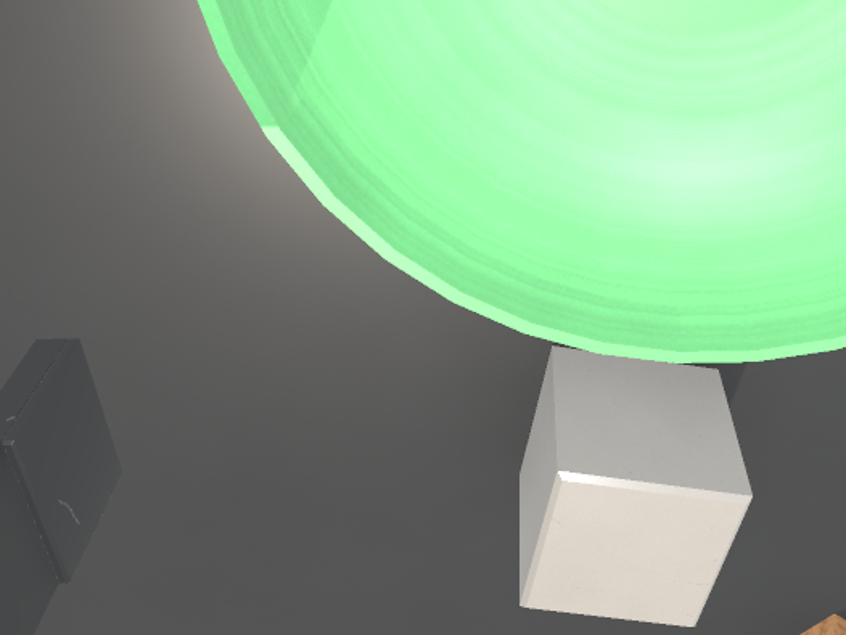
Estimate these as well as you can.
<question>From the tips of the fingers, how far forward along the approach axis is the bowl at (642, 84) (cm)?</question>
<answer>The bowl at (642, 84) is 10.7 cm ahead.</answer>
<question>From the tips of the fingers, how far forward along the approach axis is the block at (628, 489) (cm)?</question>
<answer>The block at (628, 489) is 6.5 cm ahead.</answer>
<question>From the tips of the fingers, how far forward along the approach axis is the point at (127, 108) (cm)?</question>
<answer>The point at (127, 108) is 11.4 cm ahead.</answer>
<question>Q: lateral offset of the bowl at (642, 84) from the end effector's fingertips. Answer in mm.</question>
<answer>Approximately 28 mm to the right.</answer>
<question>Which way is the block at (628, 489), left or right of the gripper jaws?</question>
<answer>right</answer>
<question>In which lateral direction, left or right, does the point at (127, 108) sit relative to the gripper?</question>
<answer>Easy: left.</answer>
